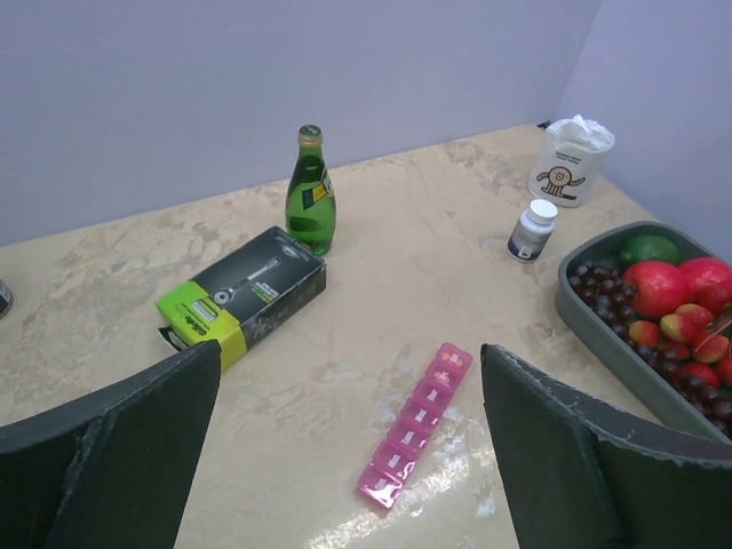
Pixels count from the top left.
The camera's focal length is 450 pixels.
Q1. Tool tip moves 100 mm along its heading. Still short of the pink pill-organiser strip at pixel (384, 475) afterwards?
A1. No.

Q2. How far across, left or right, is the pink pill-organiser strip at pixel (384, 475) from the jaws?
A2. Right 2.0 cm.

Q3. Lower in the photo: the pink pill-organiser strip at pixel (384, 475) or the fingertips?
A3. The pink pill-organiser strip at pixel (384, 475).

